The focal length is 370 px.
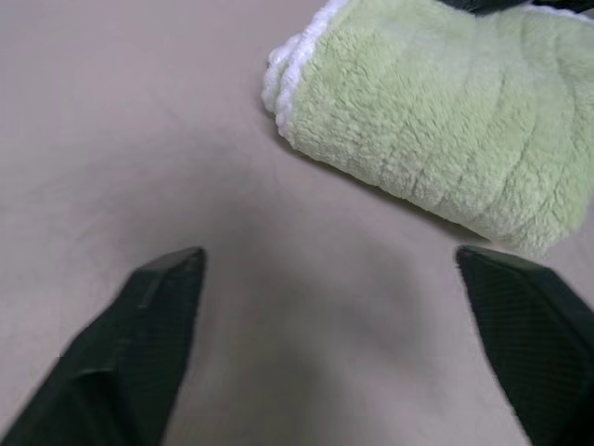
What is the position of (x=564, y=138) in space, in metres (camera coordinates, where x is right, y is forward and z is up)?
(0.089, 0.121, 0.029)

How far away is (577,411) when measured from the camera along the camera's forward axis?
5.9 centimetres

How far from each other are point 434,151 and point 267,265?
70mm

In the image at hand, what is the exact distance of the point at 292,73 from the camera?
0.134 m

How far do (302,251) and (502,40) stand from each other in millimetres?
131

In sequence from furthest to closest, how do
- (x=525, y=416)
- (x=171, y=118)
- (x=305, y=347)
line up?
(x=171, y=118)
(x=305, y=347)
(x=525, y=416)

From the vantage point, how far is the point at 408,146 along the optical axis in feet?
0.417

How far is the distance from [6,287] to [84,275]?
23 mm

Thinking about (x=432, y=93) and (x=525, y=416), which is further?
(x=432, y=93)

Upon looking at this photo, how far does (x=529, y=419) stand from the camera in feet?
0.233

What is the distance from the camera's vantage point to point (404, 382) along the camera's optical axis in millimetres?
115

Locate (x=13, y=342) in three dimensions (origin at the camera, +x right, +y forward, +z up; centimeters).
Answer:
(-8.5, 10.8, -3.5)

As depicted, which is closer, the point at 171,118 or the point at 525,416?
the point at 525,416

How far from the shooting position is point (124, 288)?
7.1cm

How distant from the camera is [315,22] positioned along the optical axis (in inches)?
5.31

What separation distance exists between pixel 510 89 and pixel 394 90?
0.141 feet

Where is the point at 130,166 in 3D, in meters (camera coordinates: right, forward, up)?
(-0.067, 0.146, 0.023)

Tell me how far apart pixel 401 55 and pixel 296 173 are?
0.059 m

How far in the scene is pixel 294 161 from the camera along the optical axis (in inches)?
6.17

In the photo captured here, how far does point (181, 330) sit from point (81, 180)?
92 mm

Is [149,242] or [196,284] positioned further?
[149,242]

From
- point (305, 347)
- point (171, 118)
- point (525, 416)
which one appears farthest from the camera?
point (171, 118)

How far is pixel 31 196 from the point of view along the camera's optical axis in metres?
0.133
